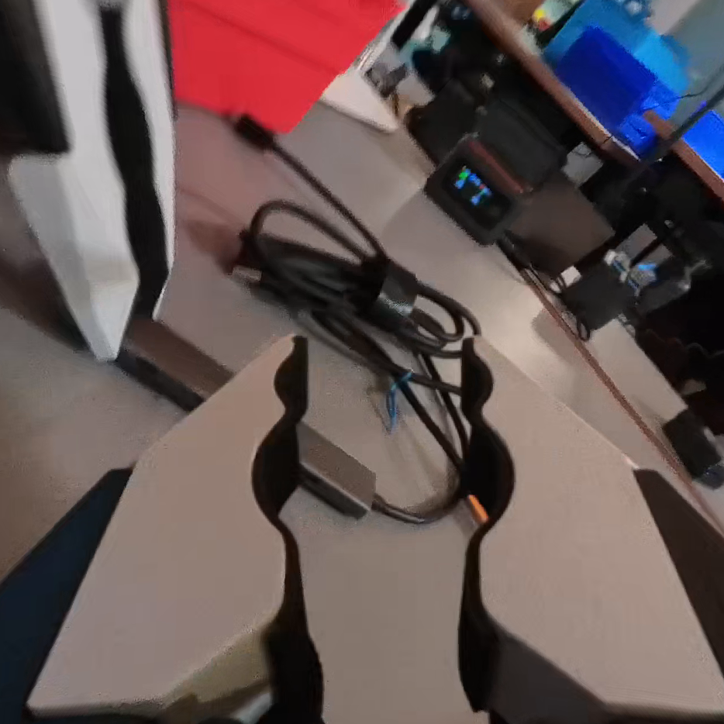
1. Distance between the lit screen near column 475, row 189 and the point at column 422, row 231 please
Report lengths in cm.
Just about 7.9 centimeters.
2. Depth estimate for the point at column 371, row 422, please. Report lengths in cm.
It's about 26.6 centimeters away.
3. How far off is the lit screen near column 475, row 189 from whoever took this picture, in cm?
About 50.2 centimeters.
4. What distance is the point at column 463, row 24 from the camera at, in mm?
It's 2113 millimeters away.
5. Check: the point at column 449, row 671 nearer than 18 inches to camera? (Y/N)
Y
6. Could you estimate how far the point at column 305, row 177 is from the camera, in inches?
The camera is 14.2 inches from the point at column 305, row 177.
